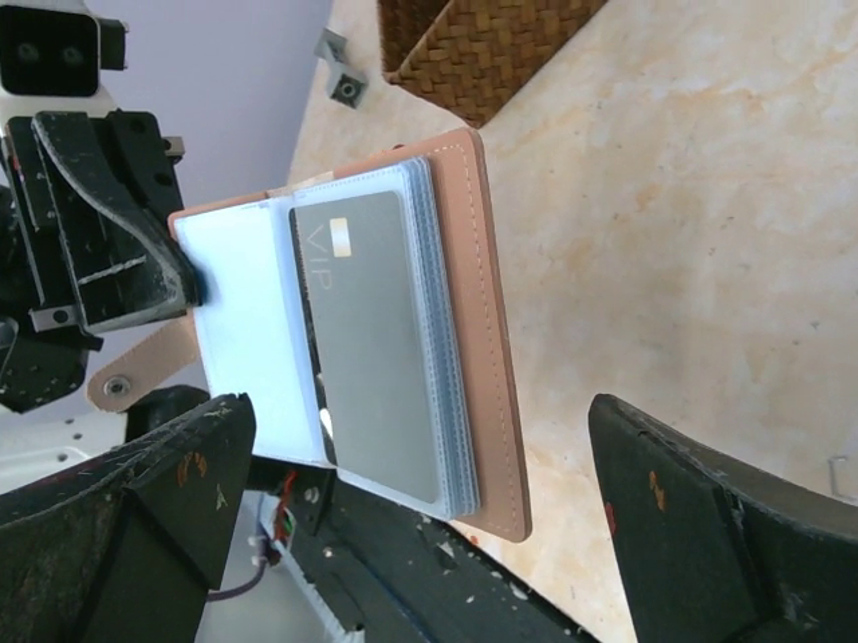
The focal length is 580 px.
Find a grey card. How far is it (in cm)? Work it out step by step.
Location: (350, 235)
Endpoints: (343, 199), (399, 490)
Apparent size = sqrt((399 - 343)**2 + (490 - 199)**2) = 296 px
Real size ~ 8.5 cm
Distance = focal length * real size / apparent size = 580 * 8.5 / 296 = 16.7 cm
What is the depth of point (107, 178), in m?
0.254
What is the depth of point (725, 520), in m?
0.080
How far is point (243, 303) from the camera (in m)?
0.209
